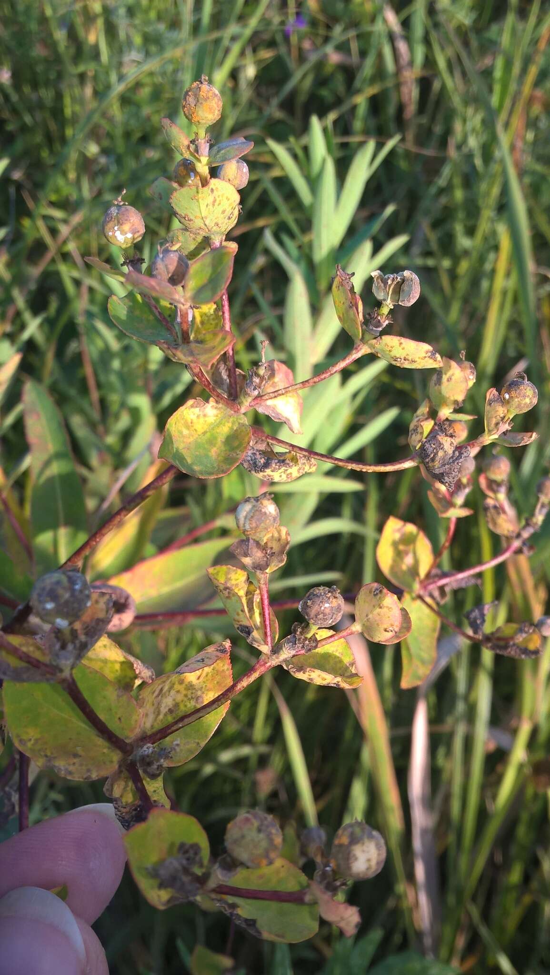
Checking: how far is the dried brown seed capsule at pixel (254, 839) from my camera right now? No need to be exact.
That's 0.11 meters.

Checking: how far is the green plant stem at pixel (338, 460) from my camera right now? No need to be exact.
That's 0.14 meters.

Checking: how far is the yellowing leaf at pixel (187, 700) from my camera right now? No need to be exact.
That's 0.14 meters.

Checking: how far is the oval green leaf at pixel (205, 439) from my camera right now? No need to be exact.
That's 0.14 meters.

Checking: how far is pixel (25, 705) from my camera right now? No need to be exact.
That's 0.13 meters.

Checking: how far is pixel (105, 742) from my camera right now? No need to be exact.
That's 0.13 meters.

